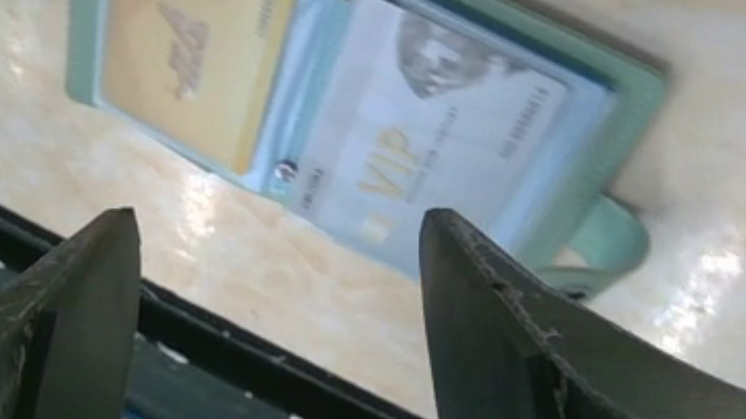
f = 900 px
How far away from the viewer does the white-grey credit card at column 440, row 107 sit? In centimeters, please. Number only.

22.7

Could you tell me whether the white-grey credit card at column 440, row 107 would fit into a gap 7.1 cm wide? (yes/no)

yes

